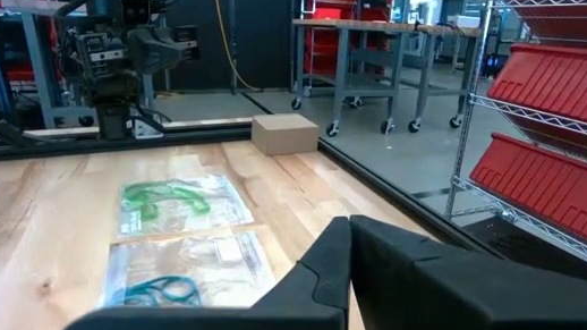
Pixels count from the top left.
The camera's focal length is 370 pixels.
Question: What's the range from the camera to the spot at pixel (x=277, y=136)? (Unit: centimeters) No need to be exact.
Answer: 69

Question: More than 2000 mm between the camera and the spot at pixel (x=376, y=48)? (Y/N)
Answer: Y

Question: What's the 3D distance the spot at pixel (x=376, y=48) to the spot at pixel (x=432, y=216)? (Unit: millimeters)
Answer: 3771

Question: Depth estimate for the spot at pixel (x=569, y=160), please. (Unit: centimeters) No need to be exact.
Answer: 112

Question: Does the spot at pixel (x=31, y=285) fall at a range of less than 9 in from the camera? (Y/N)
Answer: N

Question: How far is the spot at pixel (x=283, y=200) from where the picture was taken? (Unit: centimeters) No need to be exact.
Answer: 53

